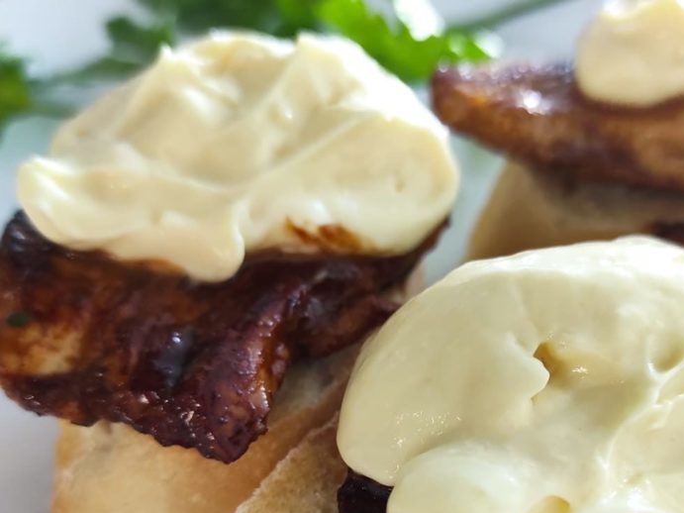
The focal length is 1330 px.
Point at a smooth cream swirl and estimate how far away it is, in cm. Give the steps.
Position in the image: (246, 157)
Edges: (18, 178), (445, 143)
Size in pixels = sqrt((445 - 18)^2 + (178 - 143)^2) = 428 px
Real size ≈ 4.2 cm
Depth = focal length * real size / size in pixels = 1330 * 4.2 / 428 = 13.1 cm
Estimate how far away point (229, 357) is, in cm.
12.2
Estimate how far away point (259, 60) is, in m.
0.136
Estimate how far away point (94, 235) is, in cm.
12.6
